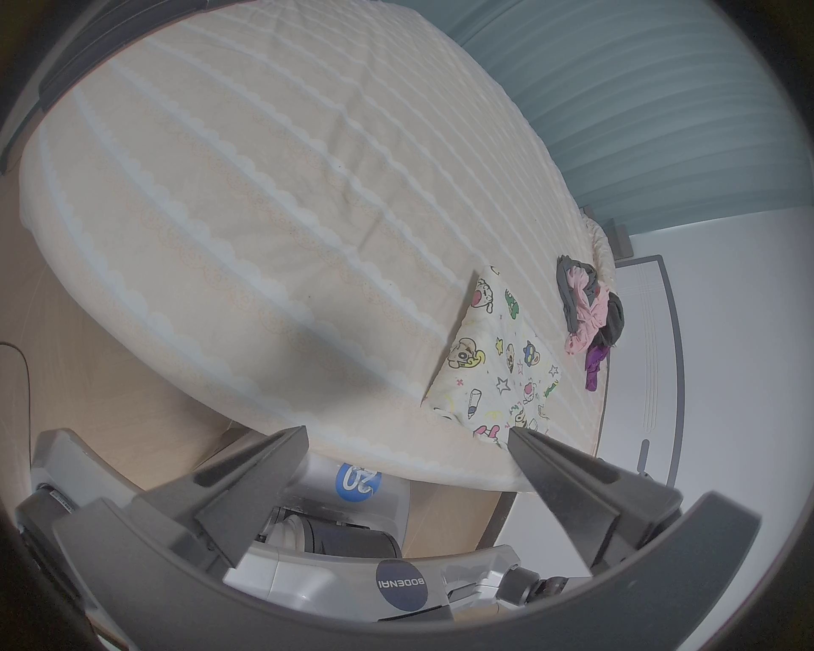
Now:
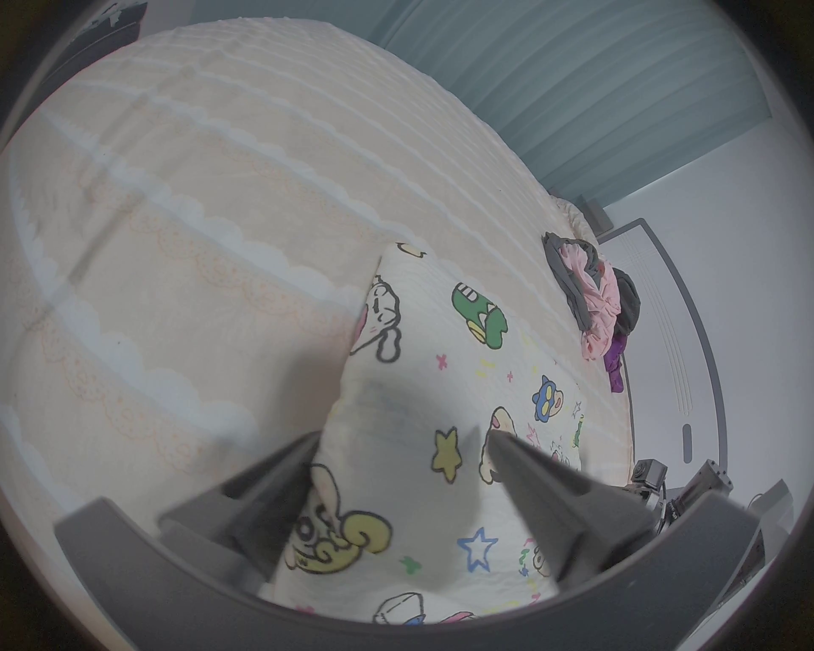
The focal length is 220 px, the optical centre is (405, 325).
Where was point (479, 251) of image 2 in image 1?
[512, 268]
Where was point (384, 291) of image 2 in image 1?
[481, 287]
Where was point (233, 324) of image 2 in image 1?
[428, 286]
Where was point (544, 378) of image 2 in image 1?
[529, 342]
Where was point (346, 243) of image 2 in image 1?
[460, 259]
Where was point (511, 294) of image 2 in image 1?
[523, 295]
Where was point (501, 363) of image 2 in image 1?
[513, 326]
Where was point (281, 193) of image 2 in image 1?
[438, 228]
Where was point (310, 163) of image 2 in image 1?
[446, 209]
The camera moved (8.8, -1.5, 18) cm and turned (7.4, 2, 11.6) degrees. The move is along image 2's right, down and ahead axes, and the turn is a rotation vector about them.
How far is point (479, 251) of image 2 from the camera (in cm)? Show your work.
Same point in image 1: (512, 268)
Lens distortion: too large to triangulate
Depth ≈ 22.2 cm
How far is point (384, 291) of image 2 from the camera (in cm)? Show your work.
Same point in image 1: (481, 287)
Lens distortion: small
With the camera's turn undone = (481, 287) rotated by (-7.4, -2, -11.6) degrees = (465, 303)
Parallax in x = 465 - 384 = 81 px
Pixels from centre = 465 - 405 = 60 px
Depth = (focal length · move right - pixels from centre · move ahead) / parallax = (220 · 8.8 - 60 · 18) / 81 = (1936 - 1080) / 81 = 856 / 81 = 10.6 cm
